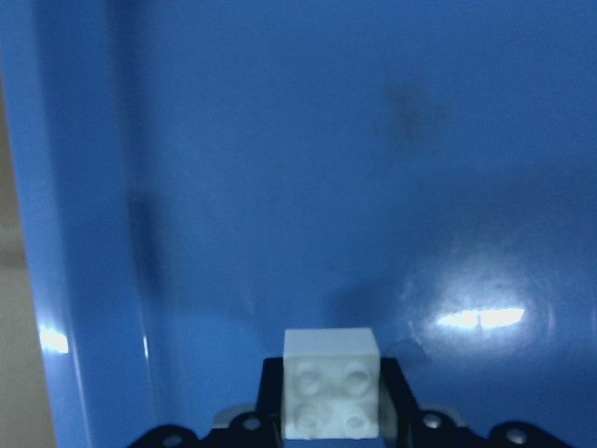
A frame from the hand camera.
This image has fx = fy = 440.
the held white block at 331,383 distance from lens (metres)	0.138
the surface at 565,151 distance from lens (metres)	0.164
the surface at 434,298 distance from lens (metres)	0.179
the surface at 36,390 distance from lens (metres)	0.195
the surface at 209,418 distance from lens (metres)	0.195
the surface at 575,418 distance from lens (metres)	0.190
